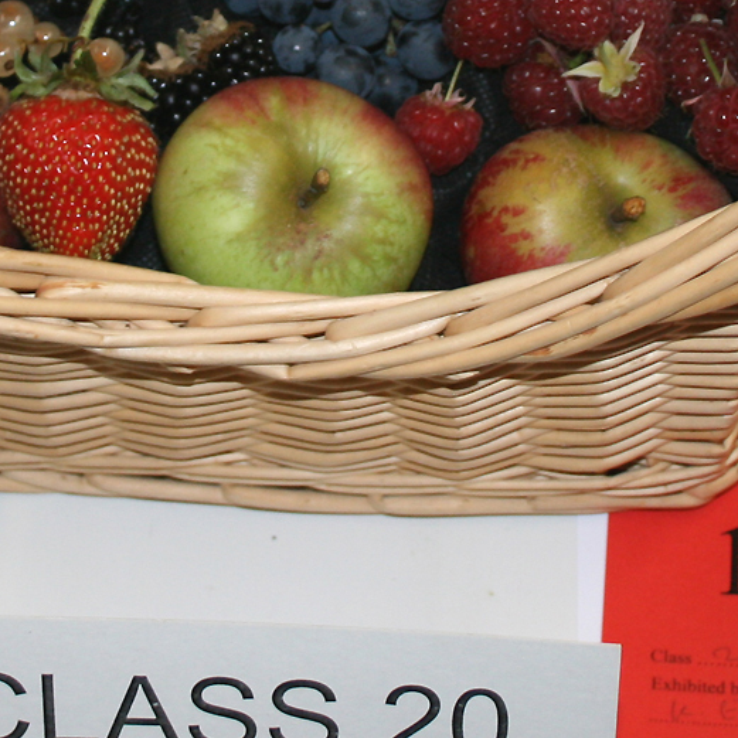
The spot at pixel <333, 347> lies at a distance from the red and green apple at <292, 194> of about 7.6 centimeters.
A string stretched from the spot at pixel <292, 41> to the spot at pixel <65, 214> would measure 8.1 centimeters.
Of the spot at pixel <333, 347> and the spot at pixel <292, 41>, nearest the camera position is the spot at pixel <333, 347>.
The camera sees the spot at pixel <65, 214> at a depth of 56.3 centimeters.
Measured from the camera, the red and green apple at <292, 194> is 57.9 centimeters away.
